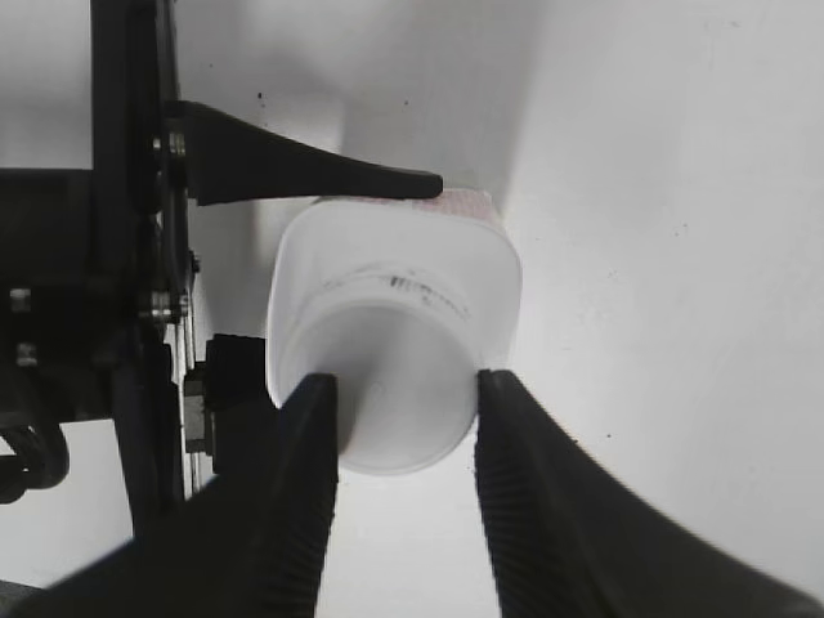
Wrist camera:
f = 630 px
Which way should you move, and how far in each direction, so you point directly at the white ribbed cap?
Answer: 0.001 m left and 0.002 m up, roughly.
